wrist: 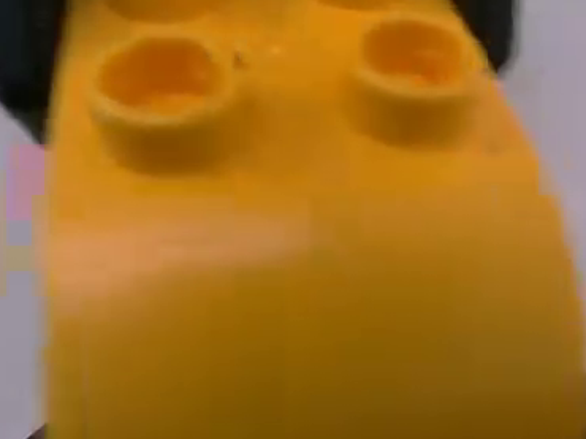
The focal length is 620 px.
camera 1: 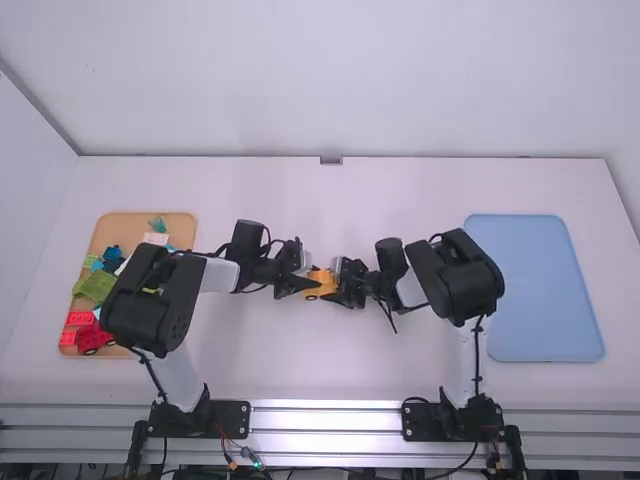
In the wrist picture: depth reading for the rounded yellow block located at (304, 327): 37 mm
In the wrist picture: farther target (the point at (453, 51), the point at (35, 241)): the point at (35, 241)
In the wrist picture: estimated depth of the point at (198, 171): 38 mm
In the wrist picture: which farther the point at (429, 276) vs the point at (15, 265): the point at (15, 265)
